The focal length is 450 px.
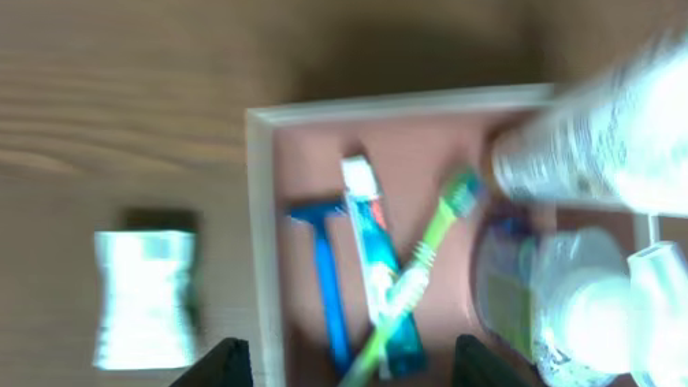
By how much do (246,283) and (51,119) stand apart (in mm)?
173

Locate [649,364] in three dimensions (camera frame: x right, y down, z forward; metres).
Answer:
(0.099, 0.056, 0.143)

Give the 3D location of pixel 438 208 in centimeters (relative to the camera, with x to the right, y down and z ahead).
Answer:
(6.4, 1.0, 30.5)

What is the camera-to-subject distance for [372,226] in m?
0.295

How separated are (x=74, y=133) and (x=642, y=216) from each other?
340 mm

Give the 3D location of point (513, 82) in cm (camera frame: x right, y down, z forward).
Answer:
(11.7, -7.7, 30.9)

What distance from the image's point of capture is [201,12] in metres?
0.301

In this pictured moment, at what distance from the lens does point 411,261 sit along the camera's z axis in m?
0.304

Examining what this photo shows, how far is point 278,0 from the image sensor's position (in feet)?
0.997

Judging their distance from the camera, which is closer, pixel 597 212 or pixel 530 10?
pixel 597 212

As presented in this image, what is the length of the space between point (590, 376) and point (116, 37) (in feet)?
1.113

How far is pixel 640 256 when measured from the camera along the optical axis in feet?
0.465

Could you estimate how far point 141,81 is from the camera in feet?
0.981

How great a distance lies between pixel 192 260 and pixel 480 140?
0.700 ft

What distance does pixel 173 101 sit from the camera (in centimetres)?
30.0

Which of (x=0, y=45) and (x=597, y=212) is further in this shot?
(x=0, y=45)

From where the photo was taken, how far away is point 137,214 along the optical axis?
0.297 metres

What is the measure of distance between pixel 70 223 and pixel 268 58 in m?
0.175

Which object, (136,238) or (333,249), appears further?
(333,249)

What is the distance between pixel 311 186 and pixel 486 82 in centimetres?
14.0

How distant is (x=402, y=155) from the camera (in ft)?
1.001
